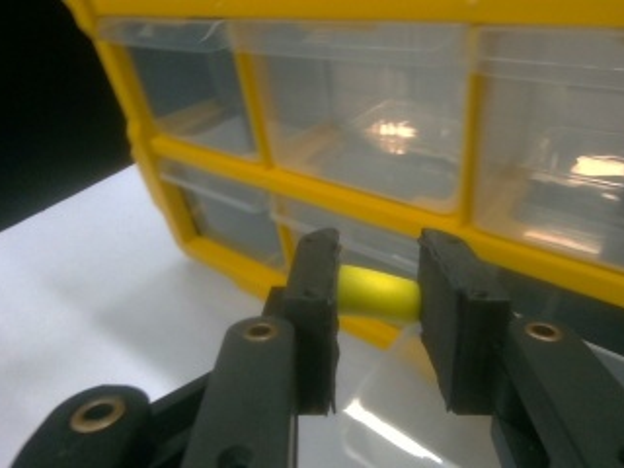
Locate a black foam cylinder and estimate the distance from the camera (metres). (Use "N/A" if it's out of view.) N/A
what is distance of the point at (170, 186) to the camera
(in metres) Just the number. 0.345
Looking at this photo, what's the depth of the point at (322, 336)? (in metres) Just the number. 0.073
